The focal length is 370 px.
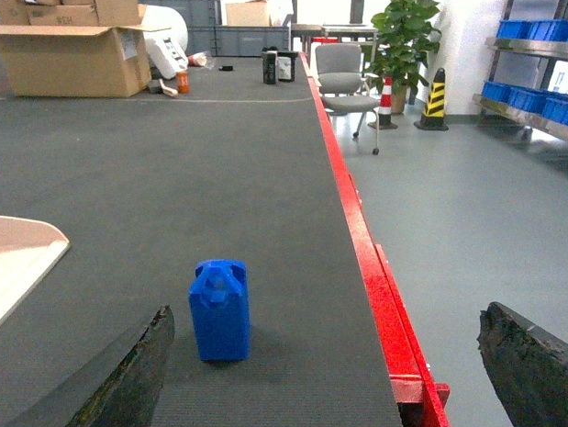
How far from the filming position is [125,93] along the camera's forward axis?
145.5 cm

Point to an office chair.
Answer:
(343,83)

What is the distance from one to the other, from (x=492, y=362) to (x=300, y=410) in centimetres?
24.5

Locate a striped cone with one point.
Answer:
(434, 99)

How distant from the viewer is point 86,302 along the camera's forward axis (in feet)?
1.362

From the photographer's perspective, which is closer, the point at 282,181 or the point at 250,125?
the point at 282,181

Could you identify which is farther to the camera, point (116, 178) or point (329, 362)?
point (116, 178)

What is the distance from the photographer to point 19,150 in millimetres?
912

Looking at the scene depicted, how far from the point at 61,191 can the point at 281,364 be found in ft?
1.901

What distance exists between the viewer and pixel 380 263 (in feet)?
1.597

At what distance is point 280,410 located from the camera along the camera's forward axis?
29.8cm

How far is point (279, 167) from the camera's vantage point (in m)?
0.816

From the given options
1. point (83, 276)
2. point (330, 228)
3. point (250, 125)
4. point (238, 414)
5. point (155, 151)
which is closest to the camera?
point (238, 414)

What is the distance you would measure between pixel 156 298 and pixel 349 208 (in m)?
0.352

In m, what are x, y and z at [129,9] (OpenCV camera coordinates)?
(-0.587, -0.777, 1.420)

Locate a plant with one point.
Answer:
(398, 40)

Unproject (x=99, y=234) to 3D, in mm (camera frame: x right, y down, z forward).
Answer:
(-277, 32, 553)

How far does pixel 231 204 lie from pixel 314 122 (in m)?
0.571

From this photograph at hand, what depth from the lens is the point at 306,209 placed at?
627 millimetres

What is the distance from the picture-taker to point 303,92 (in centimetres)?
157.9
